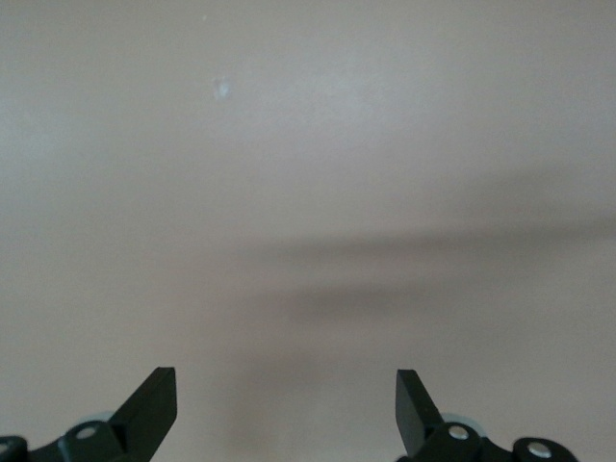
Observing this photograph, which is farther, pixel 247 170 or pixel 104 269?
pixel 104 269

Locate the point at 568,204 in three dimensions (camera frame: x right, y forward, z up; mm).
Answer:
(353, 508, 42)

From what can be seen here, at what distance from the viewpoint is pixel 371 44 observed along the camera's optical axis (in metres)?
0.485

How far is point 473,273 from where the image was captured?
1.769ft

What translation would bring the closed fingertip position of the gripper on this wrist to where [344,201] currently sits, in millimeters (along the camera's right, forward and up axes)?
(57, 368, 110)

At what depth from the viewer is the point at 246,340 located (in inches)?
23.29

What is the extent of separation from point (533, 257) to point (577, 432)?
297 mm

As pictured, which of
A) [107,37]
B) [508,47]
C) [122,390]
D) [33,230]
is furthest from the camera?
[122,390]

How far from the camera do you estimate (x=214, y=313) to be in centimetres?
58.6

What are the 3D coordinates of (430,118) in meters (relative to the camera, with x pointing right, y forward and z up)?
(0.161, 0.499, 0.156)

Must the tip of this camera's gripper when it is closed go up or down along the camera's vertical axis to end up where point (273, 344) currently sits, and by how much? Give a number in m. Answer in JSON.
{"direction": "down", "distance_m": 0.110}

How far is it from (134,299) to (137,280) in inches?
1.33

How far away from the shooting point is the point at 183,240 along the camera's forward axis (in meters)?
0.564

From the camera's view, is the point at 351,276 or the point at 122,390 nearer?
the point at 351,276

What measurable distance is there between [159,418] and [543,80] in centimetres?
56.1

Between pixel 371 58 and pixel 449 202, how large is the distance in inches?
8.73

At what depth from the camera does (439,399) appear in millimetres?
585

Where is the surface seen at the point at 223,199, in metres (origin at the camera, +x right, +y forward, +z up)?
(-0.128, 0.546, 0.052)

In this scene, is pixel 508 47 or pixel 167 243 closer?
pixel 508 47

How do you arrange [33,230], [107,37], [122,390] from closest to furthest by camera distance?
1. [107,37]
2. [33,230]
3. [122,390]

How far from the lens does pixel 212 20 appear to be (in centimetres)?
49.4

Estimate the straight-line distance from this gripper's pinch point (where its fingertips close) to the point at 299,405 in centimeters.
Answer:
49.5

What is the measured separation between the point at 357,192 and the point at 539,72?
278 mm

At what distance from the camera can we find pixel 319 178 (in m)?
0.528

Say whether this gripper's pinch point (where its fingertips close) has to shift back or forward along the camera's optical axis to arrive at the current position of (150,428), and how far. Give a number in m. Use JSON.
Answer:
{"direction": "back", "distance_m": 0.038}

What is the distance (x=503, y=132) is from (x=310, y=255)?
0.314m

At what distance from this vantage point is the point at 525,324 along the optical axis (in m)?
0.549
